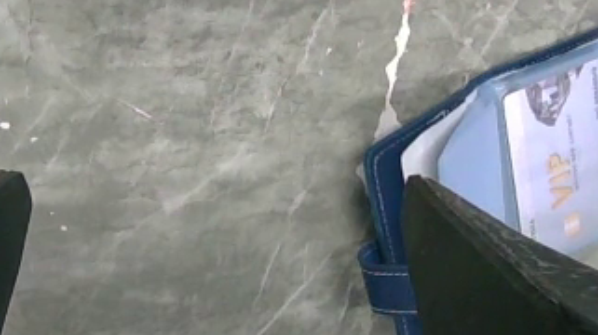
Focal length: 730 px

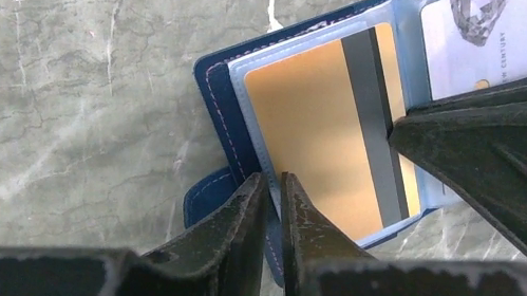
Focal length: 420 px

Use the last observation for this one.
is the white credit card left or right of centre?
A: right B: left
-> A
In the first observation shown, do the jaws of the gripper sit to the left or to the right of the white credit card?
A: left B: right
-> A
